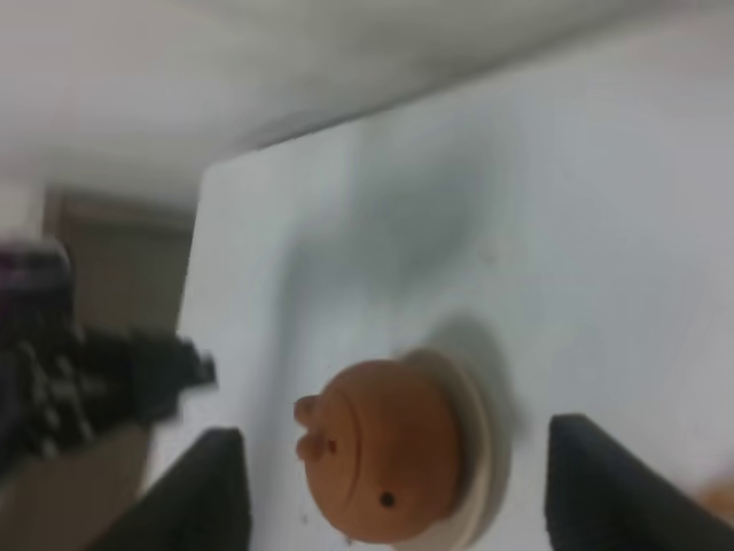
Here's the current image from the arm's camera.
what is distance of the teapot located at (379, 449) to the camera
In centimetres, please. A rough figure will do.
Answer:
33 cm.
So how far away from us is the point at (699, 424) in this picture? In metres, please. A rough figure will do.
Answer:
About 0.26 m.
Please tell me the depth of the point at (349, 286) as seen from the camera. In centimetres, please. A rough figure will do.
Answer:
Roughly 53 cm from the viewpoint.
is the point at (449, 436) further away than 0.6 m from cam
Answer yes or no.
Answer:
No.
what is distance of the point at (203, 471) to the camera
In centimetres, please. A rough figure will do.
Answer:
Roughly 10 cm.
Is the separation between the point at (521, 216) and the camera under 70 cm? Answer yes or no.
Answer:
Yes.
